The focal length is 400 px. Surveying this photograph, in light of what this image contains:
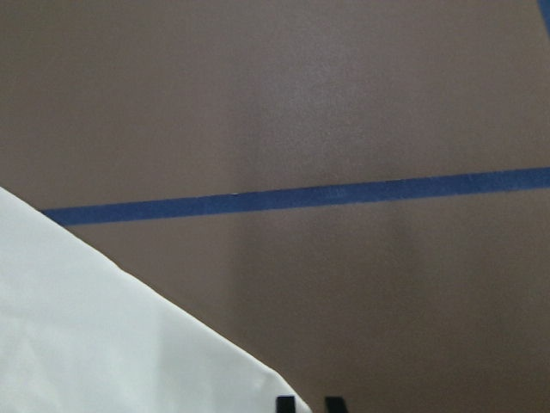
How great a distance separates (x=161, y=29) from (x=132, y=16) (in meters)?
0.023

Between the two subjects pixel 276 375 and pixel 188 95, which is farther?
pixel 188 95

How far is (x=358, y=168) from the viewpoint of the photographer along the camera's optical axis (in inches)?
7.62

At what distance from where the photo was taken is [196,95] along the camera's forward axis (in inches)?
8.67

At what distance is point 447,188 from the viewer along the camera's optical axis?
184 millimetres

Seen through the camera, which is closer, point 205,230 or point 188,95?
point 205,230

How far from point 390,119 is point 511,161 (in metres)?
0.059

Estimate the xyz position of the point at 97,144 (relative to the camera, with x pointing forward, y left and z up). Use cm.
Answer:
(21.9, 9.8, 3.4)

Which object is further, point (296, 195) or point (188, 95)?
point (188, 95)

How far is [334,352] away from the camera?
168mm

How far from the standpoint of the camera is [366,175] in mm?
192

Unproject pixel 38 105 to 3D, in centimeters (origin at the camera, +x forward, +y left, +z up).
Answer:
(23.4, 14.0, 5.9)

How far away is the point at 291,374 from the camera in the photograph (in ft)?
0.550

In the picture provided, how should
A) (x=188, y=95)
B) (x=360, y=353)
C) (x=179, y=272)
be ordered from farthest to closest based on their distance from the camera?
(x=188, y=95) → (x=179, y=272) → (x=360, y=353)

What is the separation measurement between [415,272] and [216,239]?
0.093 meters

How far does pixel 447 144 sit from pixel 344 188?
5.4cm

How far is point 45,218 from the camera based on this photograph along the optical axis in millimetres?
207

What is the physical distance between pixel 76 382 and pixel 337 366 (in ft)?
0.381

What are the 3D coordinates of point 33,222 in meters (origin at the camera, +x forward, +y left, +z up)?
(0.207, 0.127, -0.009)

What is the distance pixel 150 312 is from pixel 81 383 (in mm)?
42

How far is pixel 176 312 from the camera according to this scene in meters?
0.182

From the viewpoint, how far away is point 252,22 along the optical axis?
23.2 cm

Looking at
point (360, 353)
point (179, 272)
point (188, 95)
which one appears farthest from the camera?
point (188, 95)
